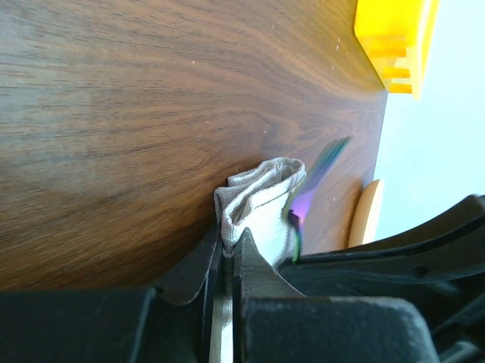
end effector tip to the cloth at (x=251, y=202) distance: 2.4cm
